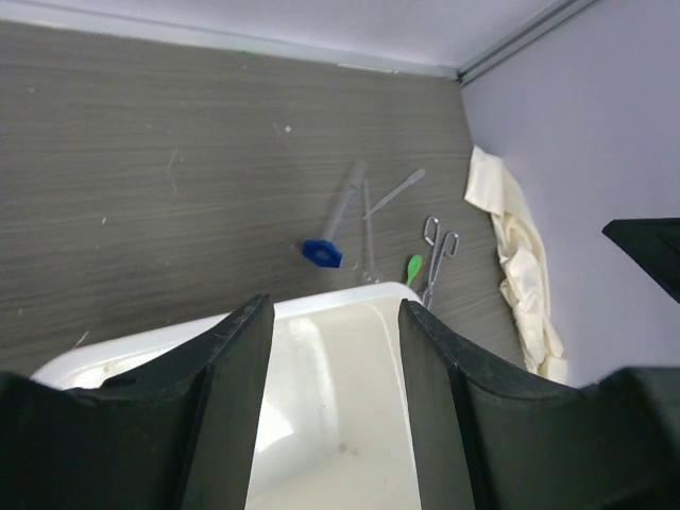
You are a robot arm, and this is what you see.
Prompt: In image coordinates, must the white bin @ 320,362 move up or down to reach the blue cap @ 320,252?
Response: up

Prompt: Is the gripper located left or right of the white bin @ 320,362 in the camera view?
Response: right

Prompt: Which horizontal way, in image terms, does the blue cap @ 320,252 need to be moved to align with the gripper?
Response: right

